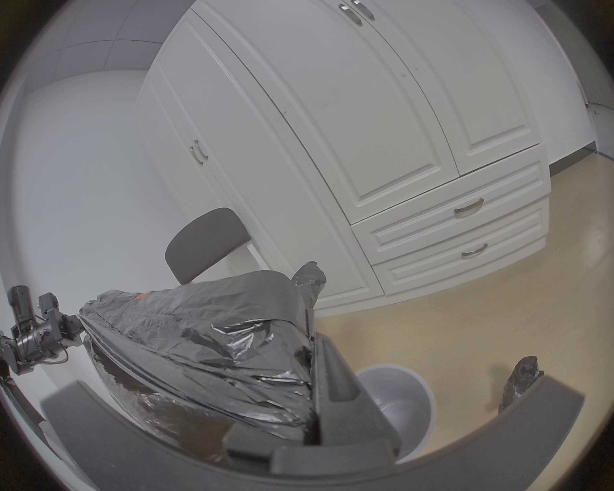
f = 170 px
Measured from the camera, the spot at pixel (x=327, y=106) is 42.2 cm away.
Out of the spot at pixel (x=265, y=240) and the spot at pixel (x=399, y=119), the one further from the camera is the spot at pixel (x=265, y=240).
Of the spot at pixel (x=160, y=243) and the spot at pixel (x=438, y=363), the one nearer the lens is the spot at pixel (x=438, y=363).
